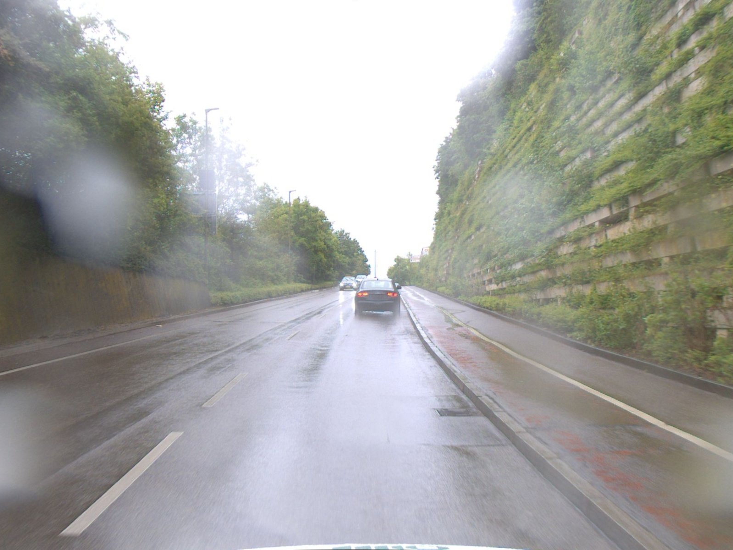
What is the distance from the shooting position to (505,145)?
4443 cm

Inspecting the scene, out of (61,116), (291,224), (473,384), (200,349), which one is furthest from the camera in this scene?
(291,224)

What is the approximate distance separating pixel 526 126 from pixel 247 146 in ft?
48.0

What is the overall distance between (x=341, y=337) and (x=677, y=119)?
350 inches

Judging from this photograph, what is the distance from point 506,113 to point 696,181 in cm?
3639

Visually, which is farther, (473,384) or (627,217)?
(627,217)

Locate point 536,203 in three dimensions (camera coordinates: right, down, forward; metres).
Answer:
(5.68, -2.29, 24.86)

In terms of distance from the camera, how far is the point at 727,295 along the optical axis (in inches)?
380

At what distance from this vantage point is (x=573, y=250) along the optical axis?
2066 cm

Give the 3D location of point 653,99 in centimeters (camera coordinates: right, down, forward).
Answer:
(706, -412, 1831)

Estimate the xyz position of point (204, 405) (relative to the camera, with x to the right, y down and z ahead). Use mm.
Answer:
(-1919, 1467, 8719)

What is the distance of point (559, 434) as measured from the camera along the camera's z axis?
6.69 meters

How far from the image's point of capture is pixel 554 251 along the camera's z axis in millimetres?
21960

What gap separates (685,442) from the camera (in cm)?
631

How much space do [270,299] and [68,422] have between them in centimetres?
3396

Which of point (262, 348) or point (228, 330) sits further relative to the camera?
point (228, 330)

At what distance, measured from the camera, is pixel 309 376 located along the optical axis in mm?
11058

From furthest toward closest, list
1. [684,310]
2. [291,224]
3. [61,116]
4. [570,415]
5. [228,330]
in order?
[291,224]
[228,330]
[61,116]
[684,310]
[570,415]

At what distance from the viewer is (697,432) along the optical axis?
6.53 metres

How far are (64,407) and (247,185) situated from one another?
3109 centimetres

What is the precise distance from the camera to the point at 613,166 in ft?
63.0

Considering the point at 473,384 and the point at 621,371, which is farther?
the point at 621,371

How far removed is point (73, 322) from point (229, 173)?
2746cm
